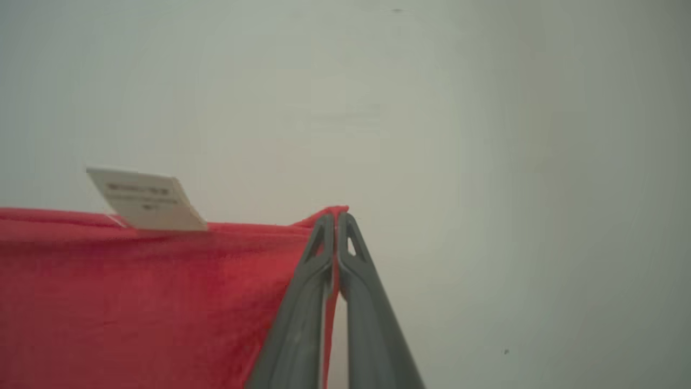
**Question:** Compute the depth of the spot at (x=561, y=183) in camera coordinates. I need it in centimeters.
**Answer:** 33.1 cm

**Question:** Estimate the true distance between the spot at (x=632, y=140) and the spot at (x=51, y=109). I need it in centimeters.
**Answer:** 77.3 cm

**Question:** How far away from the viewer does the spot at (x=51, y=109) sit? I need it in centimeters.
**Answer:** 33.1 cm

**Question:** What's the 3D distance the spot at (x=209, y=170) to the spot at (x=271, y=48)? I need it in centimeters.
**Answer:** 17.0 cm

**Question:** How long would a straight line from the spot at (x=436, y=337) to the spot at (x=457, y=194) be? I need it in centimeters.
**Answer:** 17.9 cm

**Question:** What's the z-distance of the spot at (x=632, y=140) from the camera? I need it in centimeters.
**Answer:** 33.4 cm

